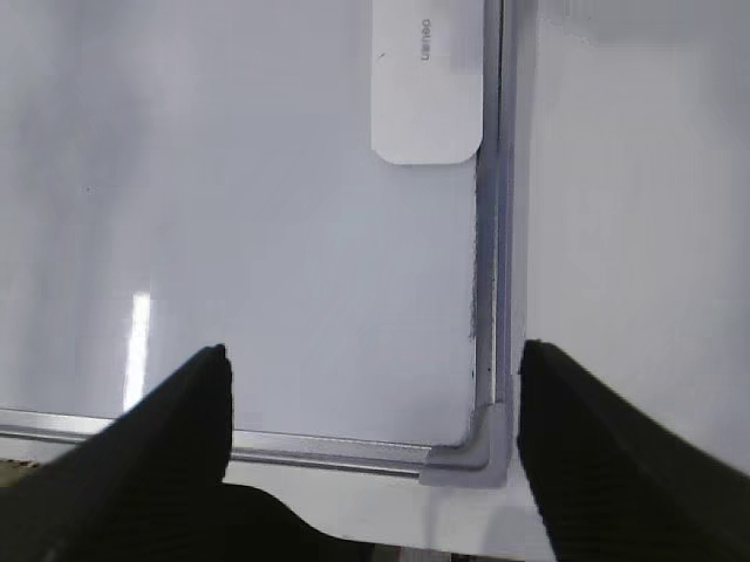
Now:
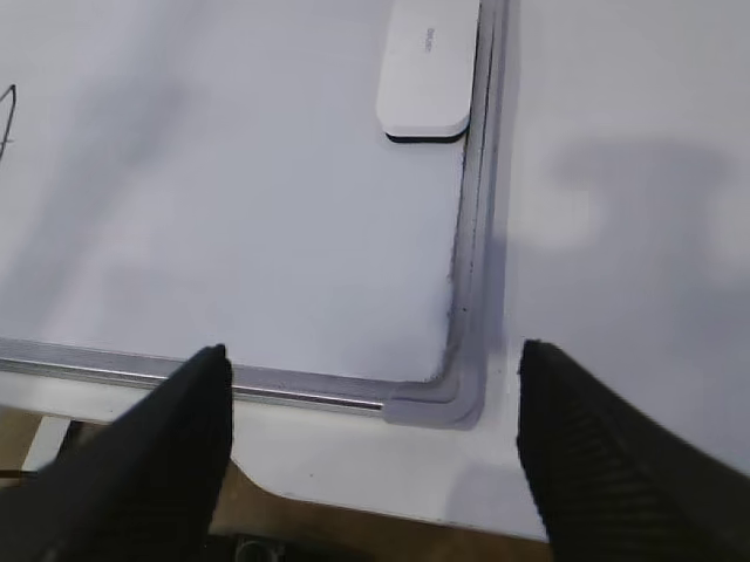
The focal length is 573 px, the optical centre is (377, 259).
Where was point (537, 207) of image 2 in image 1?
[558, 234]
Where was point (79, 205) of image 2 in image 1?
[68, 258]
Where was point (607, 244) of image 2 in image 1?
[633, 276]
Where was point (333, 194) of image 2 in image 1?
[337, 235]
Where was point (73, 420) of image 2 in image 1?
hidden
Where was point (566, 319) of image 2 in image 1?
[589, 362]
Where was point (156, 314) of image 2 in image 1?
hidden
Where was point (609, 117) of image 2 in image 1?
[642, 107]
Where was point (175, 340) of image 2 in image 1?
hidden
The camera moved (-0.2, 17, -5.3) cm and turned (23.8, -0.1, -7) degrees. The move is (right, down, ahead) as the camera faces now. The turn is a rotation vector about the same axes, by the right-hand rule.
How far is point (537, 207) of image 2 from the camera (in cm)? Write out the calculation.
In image 1: (558, 234)
Lens distortion: small
With the camera's turn undone = (558, 234) rotated by (-23.8, 0.1, 7) degrees = (560, 507)
Shift in y = 507 - 207 = 300 px
Pixels from centre = 507 - 259 = 248 px
Depth = (focal length · move down - pixels from centre · move ahead) / shift = (573 · 17 - 248 · (-5.3)) / 300 = (9741 - (-1314.4)) / 300 = 11055.4 / 300 = 36.9 cm
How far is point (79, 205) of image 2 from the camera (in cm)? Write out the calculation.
In image 1: (68, 258)
Lens distortion: small
With the camera's turn undone = (68, 258) rotated by (-23.8, 0.1, 7) degrees = (33, 467)
Shift in y = 467 - 205 = 262 px
Pixels from centre = 467 - 259 = 208 px
Depth = (focal length · move down - pixels from centre · move ahead) / shift = (573 · 17 - 208 · (-5.3)) / 262 = (9741 - (-1102.4)) / 262 = 10843.4 / 262 = 41.4 cm
